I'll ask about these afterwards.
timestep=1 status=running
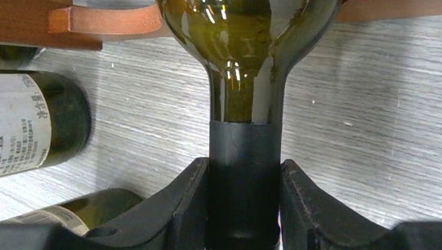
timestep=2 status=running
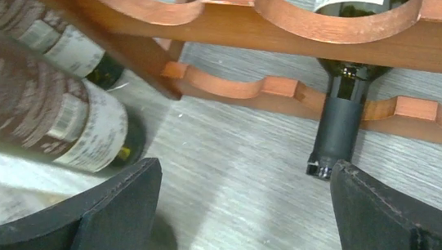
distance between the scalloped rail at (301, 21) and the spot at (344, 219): 3.7 inches
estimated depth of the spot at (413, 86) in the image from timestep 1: 6.3 inches
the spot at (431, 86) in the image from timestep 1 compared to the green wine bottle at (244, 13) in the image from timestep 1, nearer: The green wine bottle at (244, 13) in the image from timestep 1
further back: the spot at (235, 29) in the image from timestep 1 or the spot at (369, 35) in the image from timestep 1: The spot at (369, 35) in the image from timestep 1
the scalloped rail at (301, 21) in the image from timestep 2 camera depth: 6.5 inches
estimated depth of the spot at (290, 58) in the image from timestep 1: 4.9 inches
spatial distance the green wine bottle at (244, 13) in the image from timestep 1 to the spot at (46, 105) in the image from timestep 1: 7.4 inches
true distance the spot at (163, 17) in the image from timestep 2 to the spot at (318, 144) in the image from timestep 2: 5.1 inches
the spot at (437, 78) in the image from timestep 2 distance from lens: 10.3 inches
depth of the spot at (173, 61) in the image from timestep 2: 12.2 inches
